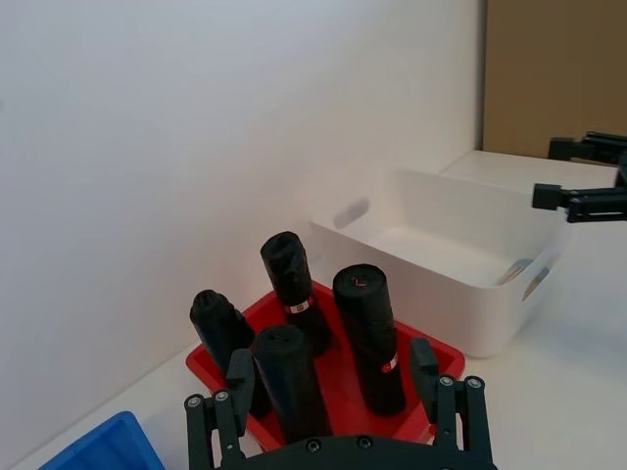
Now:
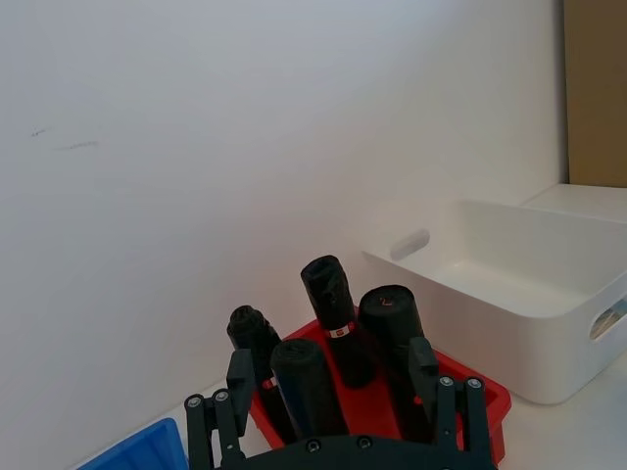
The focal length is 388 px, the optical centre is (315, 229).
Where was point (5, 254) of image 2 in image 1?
out of view
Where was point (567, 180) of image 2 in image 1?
[481, 147]
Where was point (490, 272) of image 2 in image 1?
[424, 237]
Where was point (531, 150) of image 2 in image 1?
[454, 118]
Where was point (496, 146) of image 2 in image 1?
[425, 114]
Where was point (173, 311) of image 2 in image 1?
[112, 295]
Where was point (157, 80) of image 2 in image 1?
[78, 29]
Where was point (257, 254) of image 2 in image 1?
[201, 228]
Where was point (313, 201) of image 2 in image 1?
[258, 170]
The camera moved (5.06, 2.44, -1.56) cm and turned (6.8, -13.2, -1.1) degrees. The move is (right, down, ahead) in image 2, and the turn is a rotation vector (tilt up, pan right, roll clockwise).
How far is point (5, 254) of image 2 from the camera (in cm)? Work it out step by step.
In image 1: out of view, so can't triangulate
Depth by eye ≈ 40.1 cm
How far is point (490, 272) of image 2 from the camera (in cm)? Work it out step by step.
In image 1: (424, 237)
Lens distortion: small
Corrected for the turn = (424, 237) rotated by (-6.8, 13.2, 1.1) degrees = (530, 290)
Shift in x = 530 - 490 = 40 px
Pixels from centre = 530 - 315 = 215 px
Depth = (focal length · move right - pixels from centre · move ahead) / shift = (388 · 5.06 - 215 · (-1.56)) / 40 = (1963.28 - (-335.4)) / 40 = 2298.68 / 40 = 57.5 cm
